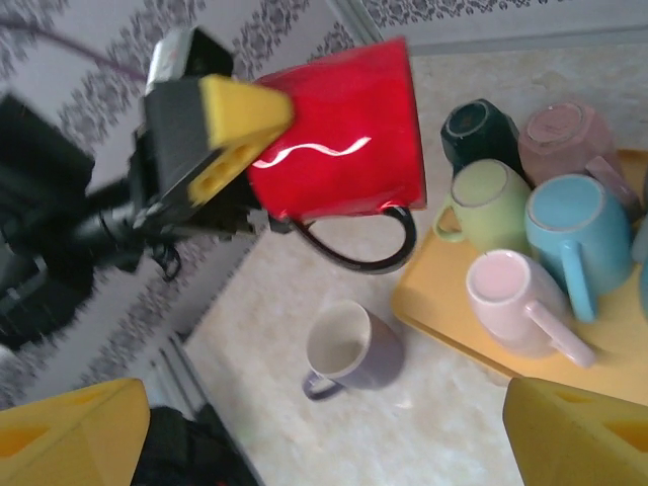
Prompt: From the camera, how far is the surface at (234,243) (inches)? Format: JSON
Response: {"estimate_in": 32.5}

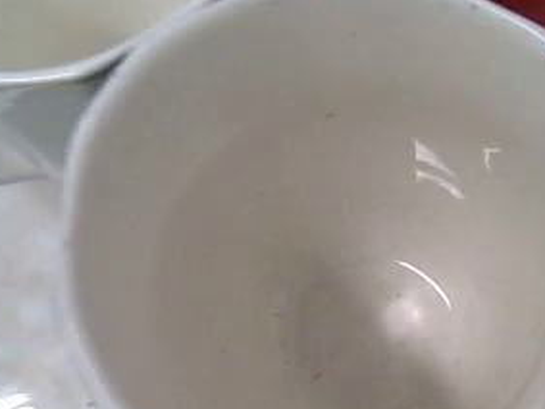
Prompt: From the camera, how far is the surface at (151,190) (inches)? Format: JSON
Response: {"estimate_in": 5.1}

